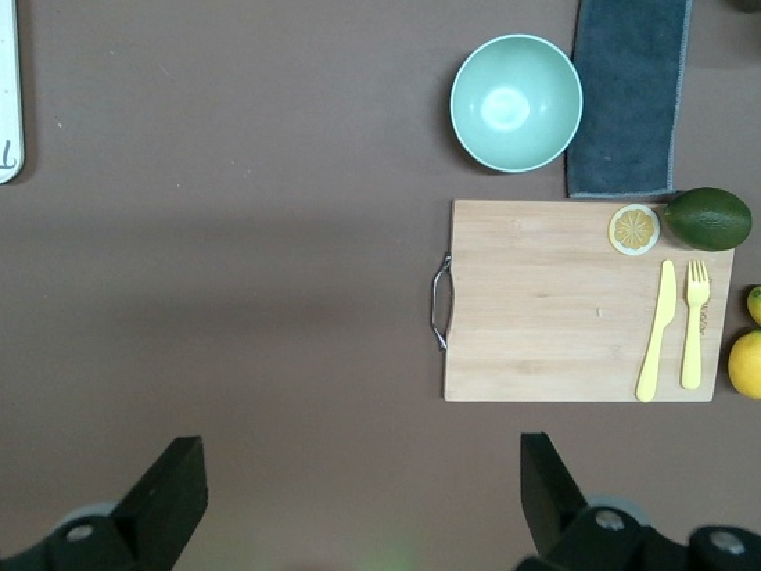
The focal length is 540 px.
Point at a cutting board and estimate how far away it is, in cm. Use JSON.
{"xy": [552, 308], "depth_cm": 61.1}
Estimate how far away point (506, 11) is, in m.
0.56
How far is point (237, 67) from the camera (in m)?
0.56
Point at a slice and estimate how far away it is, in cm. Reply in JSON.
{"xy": [635, 230], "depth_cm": 59.8}
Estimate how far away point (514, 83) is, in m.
0.56
